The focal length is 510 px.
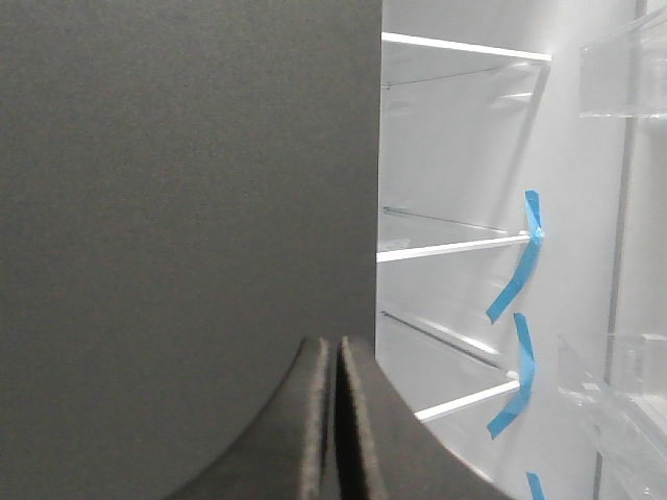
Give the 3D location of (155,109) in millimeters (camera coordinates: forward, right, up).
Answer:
(294, -101, 68)

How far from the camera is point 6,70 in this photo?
0.834ft

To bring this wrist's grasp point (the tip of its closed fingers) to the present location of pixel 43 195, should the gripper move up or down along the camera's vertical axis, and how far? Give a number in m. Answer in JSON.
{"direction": "up", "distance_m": 0.051}

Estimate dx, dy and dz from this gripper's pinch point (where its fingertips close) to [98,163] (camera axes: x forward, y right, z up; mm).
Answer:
(165, -128, 69)

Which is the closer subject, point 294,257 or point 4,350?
point 4,350

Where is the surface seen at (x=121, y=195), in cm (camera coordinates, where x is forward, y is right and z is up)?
(29.1, -12.0, 1.9)

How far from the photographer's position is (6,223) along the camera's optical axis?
26.4 centimetres

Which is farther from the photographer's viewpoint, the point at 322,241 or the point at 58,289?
the point at 322,241

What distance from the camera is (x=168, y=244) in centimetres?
31.0

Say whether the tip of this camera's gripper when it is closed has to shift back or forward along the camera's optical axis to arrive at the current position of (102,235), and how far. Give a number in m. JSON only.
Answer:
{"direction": "forward", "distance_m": 0.173}

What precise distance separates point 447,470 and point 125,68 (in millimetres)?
278

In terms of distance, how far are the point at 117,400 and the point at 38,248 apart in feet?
0.344

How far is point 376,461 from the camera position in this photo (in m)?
0.069

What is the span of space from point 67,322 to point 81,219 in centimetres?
5.9

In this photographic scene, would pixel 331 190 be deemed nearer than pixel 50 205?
No

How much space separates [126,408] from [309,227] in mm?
162

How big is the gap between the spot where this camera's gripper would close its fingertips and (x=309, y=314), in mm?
259

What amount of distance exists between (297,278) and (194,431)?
0.400 ft

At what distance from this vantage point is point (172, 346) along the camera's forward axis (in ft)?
1.071

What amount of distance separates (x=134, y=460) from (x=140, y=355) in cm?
7.1

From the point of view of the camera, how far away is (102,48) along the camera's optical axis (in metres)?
0.276

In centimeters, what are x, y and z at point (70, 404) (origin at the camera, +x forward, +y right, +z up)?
(29.9, -15.2, -10.1)

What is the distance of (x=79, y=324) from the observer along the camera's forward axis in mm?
293

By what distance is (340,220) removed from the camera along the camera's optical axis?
1.221ft

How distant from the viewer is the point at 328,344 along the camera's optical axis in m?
0.107
